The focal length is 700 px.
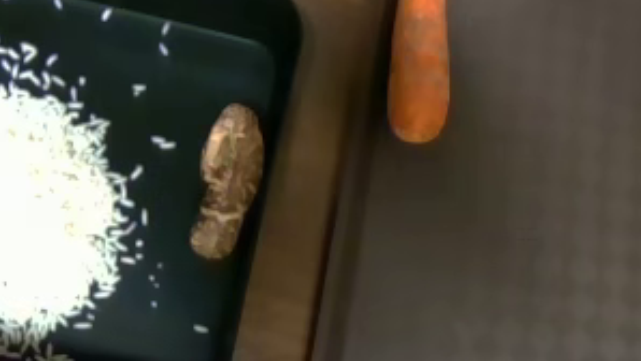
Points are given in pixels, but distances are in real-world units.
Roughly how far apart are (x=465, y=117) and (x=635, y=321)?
0.424 ft

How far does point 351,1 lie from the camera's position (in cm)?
36.0

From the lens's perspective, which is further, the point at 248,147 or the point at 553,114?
the point at 553,114

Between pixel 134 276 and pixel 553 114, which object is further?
pixel 553 114

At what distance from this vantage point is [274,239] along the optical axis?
32.0cm

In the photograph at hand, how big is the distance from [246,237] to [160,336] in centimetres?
5.6

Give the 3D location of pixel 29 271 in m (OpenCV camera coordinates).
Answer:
(-0.122, 0.039, 0.304)

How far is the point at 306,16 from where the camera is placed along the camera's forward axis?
355 millimetres

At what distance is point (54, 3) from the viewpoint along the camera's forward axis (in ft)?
1.122

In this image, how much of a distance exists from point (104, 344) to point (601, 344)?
0.735 ft

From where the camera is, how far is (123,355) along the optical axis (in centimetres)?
29.7

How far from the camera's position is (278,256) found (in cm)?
31.7

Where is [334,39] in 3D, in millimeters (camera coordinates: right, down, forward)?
(8, -70, 352)

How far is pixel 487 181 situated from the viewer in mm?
337

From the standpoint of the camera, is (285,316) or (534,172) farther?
(534,172)

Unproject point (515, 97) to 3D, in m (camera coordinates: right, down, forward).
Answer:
(0.100, -0.042, 0.353)

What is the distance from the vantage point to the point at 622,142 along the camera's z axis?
0.351 m

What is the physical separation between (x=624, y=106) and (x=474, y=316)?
0.142 m

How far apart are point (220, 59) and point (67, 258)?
0.115 m

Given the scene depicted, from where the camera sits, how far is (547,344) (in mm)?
316

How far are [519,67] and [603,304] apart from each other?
0.127 m
